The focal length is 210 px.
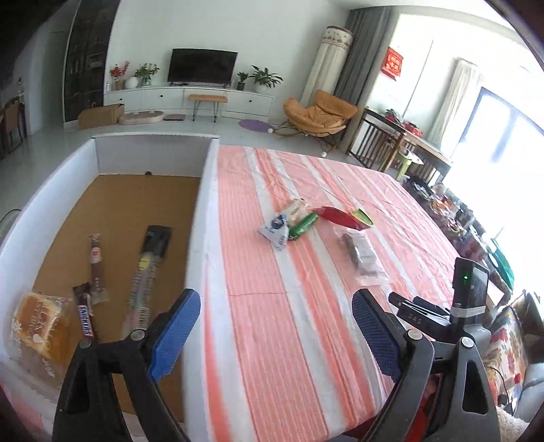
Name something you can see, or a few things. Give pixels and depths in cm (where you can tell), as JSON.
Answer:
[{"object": "bread pack", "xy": [41, 326]}, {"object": "brown stick pack", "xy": [96, 262], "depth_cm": 21.2}, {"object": "white-walled box", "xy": [204, 190], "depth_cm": 24.3}, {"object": "long clear pack", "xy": [146, 272]}]

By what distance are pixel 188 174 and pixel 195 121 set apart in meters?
2.248

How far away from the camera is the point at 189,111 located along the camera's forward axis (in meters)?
2.203

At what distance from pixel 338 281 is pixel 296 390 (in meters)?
0.190

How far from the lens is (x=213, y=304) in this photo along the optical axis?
0.811 ft

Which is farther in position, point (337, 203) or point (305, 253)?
point (337, 203)

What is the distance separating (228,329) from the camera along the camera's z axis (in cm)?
22.9

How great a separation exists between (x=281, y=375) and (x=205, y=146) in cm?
41.0

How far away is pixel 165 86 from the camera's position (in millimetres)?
1875

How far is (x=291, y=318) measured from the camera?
26.1 cm

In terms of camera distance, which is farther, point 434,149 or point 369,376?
point 434,149

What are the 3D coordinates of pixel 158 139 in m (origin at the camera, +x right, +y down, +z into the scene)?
(-0.234, -0.189, 0.344)

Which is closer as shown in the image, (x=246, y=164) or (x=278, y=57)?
(x=246, y=164)

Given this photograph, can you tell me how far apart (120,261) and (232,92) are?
8.906ft

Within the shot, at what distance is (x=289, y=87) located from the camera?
242.3 cm

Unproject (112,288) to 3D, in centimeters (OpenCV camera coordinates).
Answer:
(-21.5, 7.3, 20.9)

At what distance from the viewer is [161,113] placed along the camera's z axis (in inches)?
79.35

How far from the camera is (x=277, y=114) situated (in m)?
2.651
